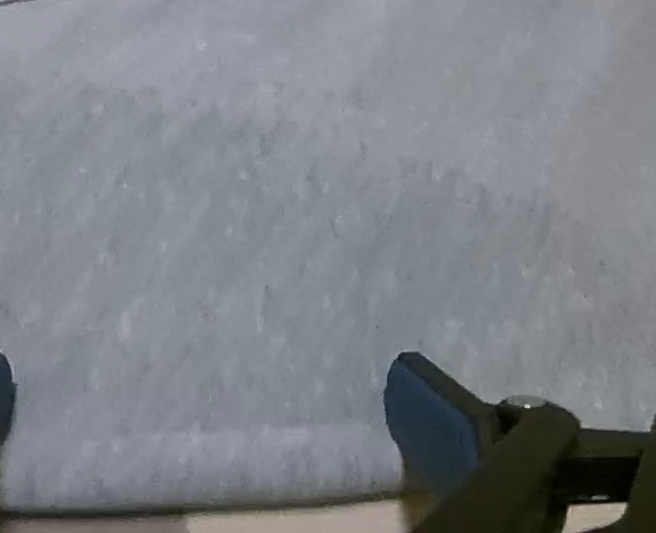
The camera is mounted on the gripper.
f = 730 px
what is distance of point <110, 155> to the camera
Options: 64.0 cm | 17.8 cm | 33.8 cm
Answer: 17.8 cm
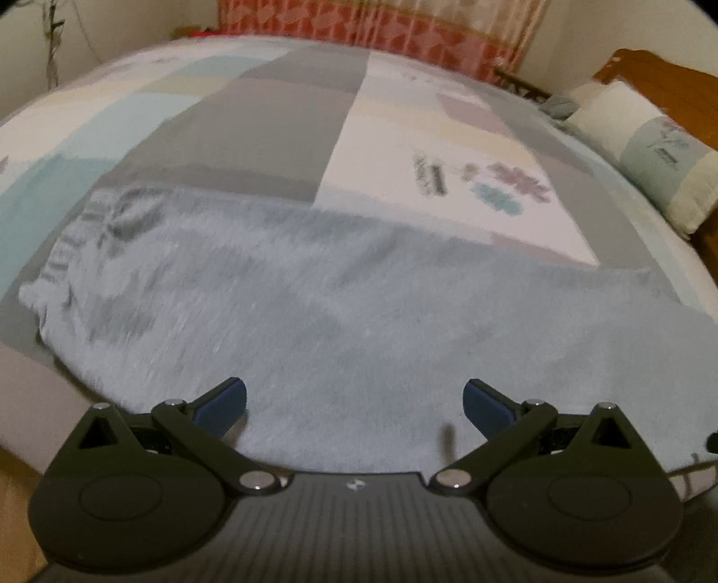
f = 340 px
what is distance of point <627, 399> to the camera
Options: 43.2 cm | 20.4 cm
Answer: 20.4 cm
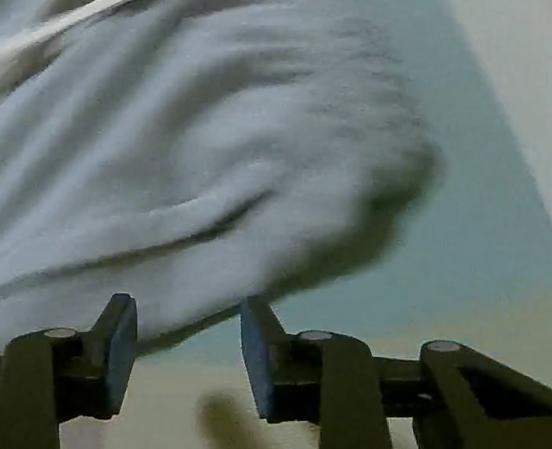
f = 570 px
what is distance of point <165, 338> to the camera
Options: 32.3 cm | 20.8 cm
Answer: 20.8 cm
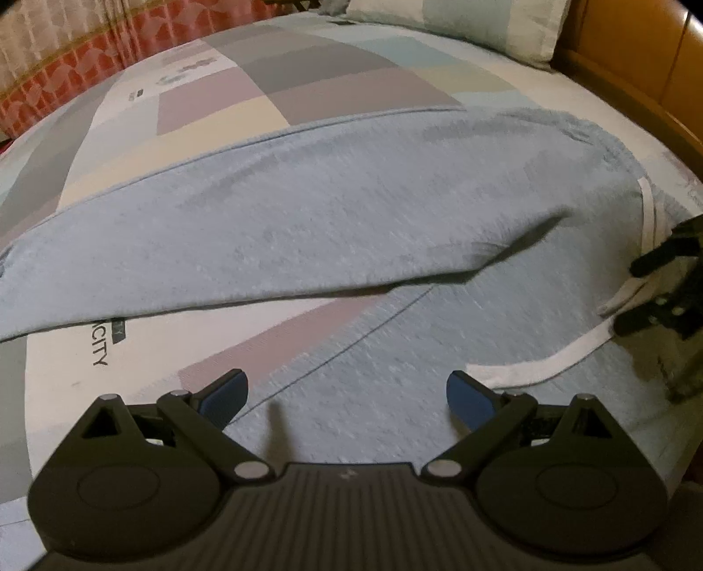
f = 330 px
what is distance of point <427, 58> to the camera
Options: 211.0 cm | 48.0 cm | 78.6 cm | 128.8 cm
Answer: 48.0 cm
